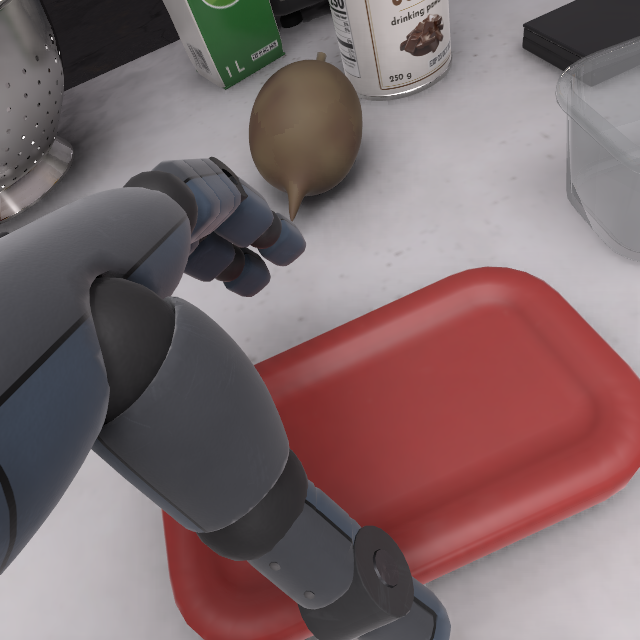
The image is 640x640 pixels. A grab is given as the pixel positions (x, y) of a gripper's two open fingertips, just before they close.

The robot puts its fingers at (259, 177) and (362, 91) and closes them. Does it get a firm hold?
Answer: Yes

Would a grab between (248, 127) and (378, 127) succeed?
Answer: Yes

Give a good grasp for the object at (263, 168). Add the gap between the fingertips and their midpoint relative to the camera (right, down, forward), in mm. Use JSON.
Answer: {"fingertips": [[257, 172], [360, 94]], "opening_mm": 82, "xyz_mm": [-5, -108, 280]}

